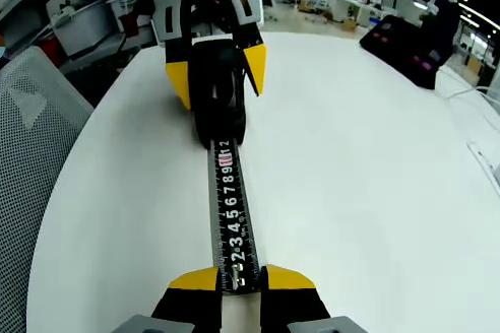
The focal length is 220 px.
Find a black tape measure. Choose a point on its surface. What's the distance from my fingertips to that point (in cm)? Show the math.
Where the fingertips would meet: at (248, 260), depth ≈ 12.5 cm
Black tape measure: at (238, 265), depth ≈ 11.7 cm
Ahead = object depth - fingertip depth = 11.7 - 12.5 = -0.8 cm
Right of the fingertips ≈ -0.6 cm
Down from the fingertips ≈ -0.1 cm
Total distance = √(ahead² + right² + down²) = √((-0.8)² + (-0.6)² + (-0.1)²) = 1.0 cm
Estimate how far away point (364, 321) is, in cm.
9.4
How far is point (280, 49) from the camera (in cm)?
37.2
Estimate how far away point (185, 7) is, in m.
0.158
